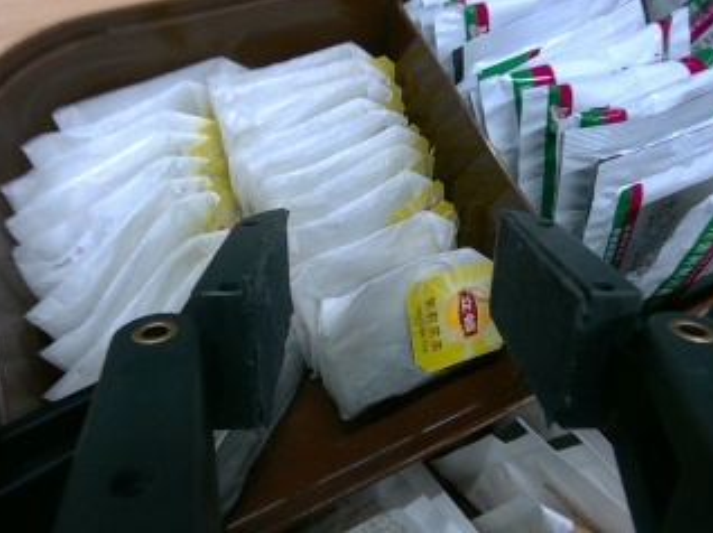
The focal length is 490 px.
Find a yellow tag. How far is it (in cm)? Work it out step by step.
Pixel: (456, 337)
Opposite edges: (448, 274), (459, 360)
Apparent span = √((459 - 448)² + (360 - 274)²) = 87 px
Actual span ≈ 2.5 cm
Distance from the camera = focal length × actual span / apparent span = 490 × 2.5 / 87 = 14.1 cm
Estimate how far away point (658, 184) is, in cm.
13.1
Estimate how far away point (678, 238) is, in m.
0.12
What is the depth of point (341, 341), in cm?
13.2
